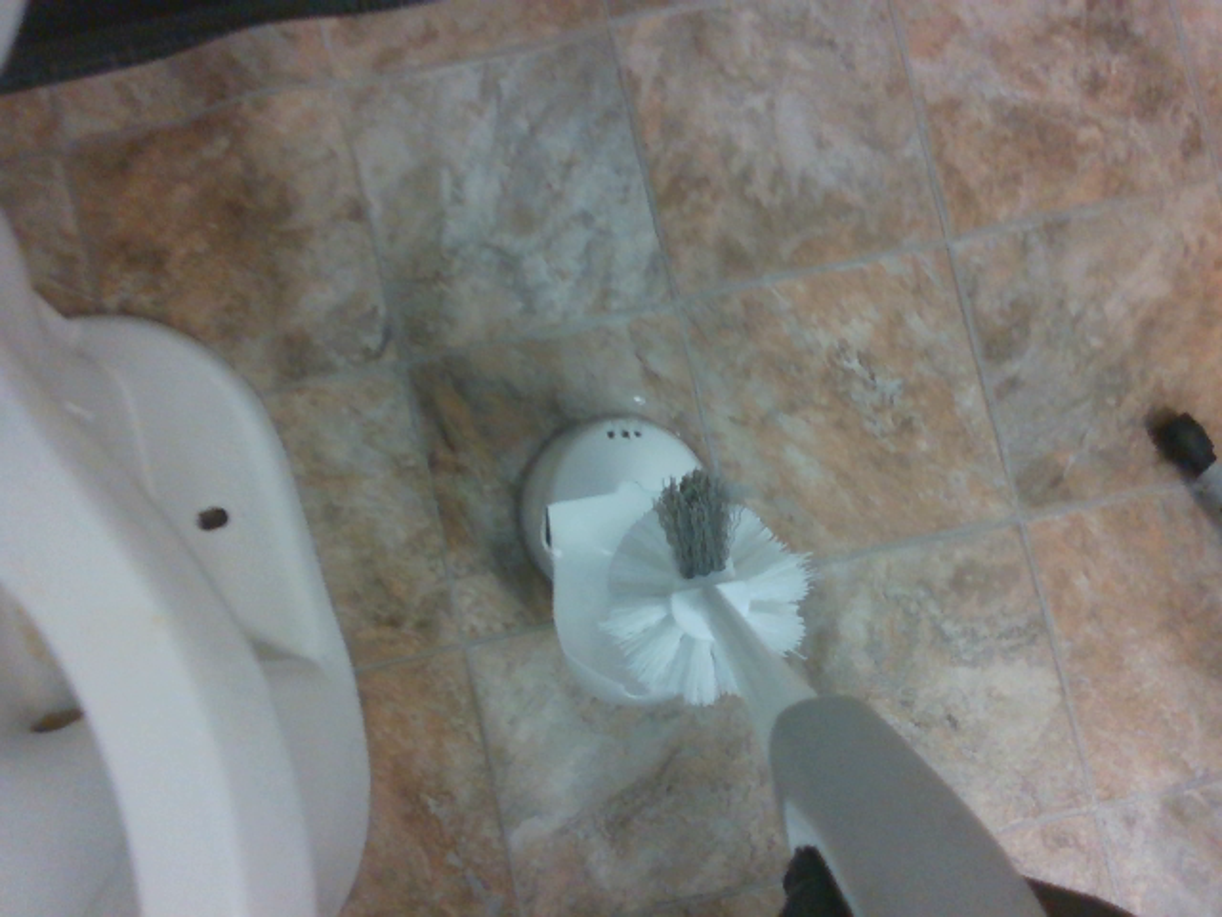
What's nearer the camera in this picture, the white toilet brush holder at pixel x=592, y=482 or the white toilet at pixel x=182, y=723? The white toilet.
